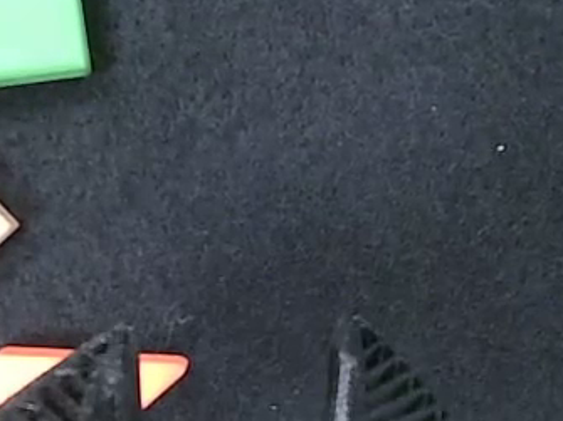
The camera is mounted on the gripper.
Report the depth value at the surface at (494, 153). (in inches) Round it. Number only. 6
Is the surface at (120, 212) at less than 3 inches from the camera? No.
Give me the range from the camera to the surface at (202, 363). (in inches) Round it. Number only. 6
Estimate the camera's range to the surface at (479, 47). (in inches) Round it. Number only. 6
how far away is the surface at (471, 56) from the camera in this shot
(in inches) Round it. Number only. 6
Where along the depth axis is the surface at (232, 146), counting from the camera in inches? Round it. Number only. 6
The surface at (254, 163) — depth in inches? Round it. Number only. 6
